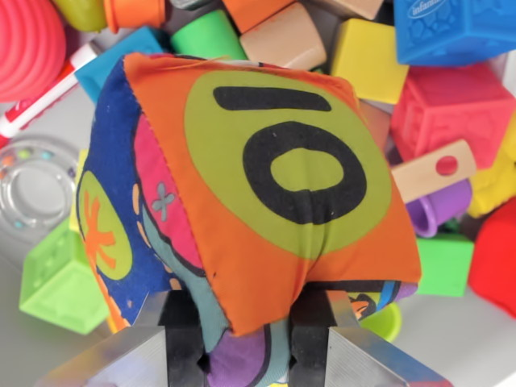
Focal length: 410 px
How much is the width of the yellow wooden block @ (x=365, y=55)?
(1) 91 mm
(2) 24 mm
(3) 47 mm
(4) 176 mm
(3)

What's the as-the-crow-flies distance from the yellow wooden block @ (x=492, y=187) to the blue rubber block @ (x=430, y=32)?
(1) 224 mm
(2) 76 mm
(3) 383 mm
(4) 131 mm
(4)

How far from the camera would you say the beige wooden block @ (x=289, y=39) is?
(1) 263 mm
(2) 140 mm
(1)

